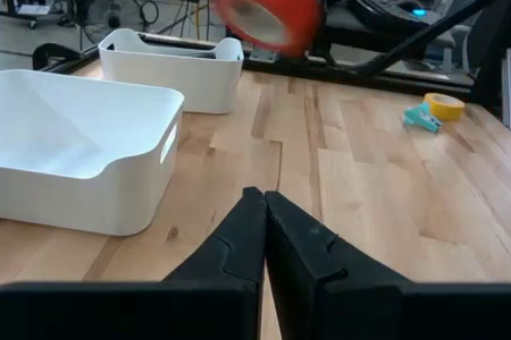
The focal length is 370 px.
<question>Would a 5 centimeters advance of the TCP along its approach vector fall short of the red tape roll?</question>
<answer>yes</answer>
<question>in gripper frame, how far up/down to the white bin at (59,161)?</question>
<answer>Move the gripper 9.2 centimeters down.</answer>
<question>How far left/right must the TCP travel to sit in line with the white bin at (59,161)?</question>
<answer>Estimate: 18.6 centimeters to the left.</answer>
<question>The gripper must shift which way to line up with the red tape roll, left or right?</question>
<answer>Looks like right.</answer>
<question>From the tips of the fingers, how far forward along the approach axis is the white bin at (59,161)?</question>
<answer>That'd be 24.8 centimeters.</answer>
